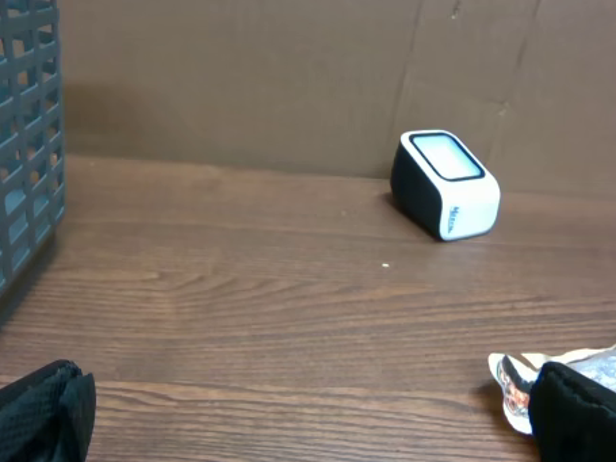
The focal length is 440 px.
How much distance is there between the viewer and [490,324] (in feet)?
1.263

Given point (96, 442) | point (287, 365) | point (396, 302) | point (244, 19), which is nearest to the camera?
point (96, 442)

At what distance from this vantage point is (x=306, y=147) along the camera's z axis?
0.616m

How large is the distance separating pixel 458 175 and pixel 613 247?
22.1 cm

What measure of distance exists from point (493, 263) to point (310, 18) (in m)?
0.359

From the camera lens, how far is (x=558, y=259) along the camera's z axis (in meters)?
0.496

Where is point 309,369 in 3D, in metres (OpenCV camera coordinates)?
(0.001, 0.099, 0.316)

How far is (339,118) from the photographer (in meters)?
0.598

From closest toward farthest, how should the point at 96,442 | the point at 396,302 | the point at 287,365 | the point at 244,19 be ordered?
the point at 96,442 → the point at 287,365 → the point at 396,302 → the point at 244,19

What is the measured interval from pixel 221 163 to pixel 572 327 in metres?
0.461

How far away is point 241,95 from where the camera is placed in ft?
1.901

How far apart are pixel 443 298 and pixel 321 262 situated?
0.119 meters

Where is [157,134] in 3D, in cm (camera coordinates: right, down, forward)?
(-20.8, -13.3, 60.2)

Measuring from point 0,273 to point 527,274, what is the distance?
18.41 inches

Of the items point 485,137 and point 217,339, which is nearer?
point 217,339

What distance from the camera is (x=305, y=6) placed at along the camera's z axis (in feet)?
1.740

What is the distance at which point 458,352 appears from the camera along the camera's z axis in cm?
34.8

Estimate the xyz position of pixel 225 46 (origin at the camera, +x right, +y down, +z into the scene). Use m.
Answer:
(-0.105, -0.232, 0.550)

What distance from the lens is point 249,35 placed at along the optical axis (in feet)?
1.788

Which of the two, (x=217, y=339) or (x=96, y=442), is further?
(x=217, y=339)

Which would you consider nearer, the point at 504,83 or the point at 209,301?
the point at 209,301

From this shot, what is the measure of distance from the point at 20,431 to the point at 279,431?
22.0cm

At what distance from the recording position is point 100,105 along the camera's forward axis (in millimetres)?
581
